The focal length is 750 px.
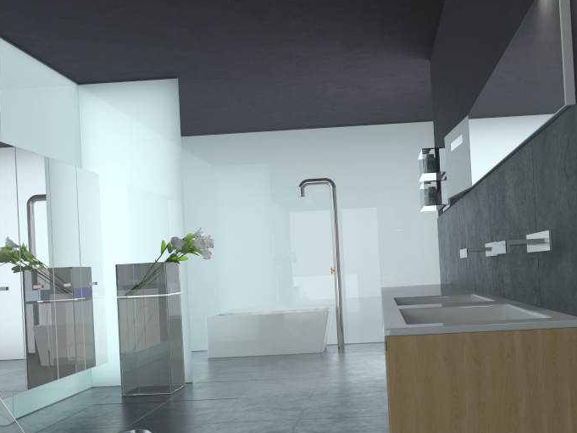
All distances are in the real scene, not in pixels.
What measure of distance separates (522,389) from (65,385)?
7.05m

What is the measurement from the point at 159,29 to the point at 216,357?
5.88 metres

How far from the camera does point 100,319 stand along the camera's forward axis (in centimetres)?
878

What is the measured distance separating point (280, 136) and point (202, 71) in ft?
13.3

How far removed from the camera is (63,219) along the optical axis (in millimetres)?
7982

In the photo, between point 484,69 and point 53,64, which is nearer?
point 484,69

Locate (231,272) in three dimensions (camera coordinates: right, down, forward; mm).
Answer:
(-985, 981, 13185)

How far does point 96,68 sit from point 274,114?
11.7 ft

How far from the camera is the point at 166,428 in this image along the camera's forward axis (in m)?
6.57

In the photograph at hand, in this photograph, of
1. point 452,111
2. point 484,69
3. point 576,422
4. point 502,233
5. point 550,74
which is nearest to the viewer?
point 576,422

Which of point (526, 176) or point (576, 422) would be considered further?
point (526, 176)

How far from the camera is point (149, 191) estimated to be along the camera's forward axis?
949cm

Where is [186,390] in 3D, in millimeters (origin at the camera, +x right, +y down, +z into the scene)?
(-1174, 2011, 8702)

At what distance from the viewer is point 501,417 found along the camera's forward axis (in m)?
2.61

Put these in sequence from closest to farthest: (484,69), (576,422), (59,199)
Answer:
(576,422) → (484,69) → (59,199)

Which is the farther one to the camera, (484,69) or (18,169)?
(18,169)

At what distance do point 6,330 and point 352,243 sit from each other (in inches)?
287

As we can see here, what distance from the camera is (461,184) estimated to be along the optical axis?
19.1 ft

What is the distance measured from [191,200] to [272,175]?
1.49 metres

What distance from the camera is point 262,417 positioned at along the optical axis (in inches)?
267

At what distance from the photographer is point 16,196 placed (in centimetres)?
700

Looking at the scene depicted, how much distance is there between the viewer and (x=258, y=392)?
322 inches

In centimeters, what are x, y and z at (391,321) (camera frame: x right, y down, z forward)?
(42, 43, 303)
